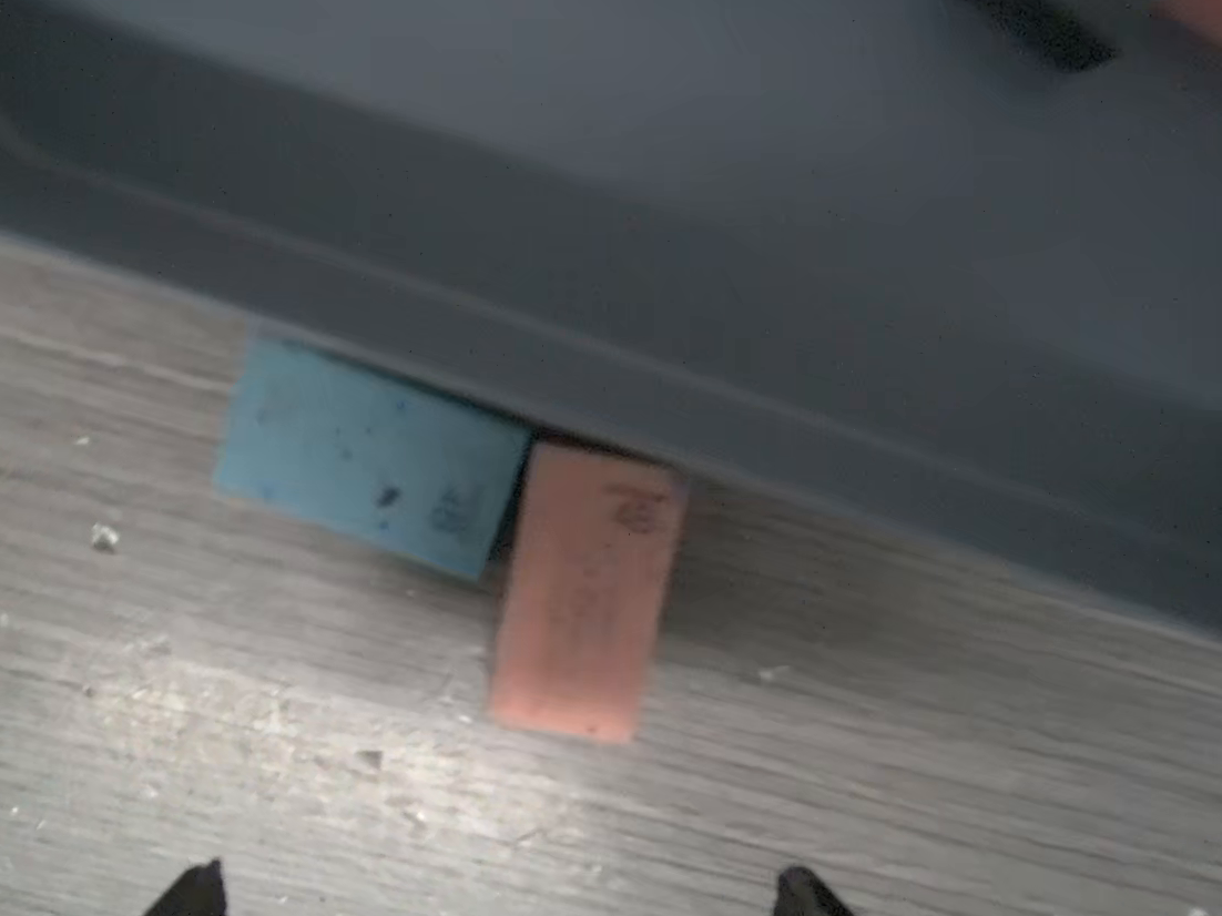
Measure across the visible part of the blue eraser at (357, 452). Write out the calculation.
Real span ≈ 4.3 cm
Opposite edges: (231, 408), (507, 504)
Span in the image = √((507 − 231)² + (504 − 408)²) = 292 px
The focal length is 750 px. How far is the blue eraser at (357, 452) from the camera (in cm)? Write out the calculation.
Depth = focal length × real span ÷ span in the image = 750 × 4.3 ÷ 292 = 11.0 cm
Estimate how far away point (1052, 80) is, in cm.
11.2
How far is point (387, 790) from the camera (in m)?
0.134
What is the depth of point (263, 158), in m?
0.114
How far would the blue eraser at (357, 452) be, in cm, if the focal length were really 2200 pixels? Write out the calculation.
Depth = focal length × real span ÷ span in the image = 2200 × 4.3 ÷ 292 = 32.4 cm
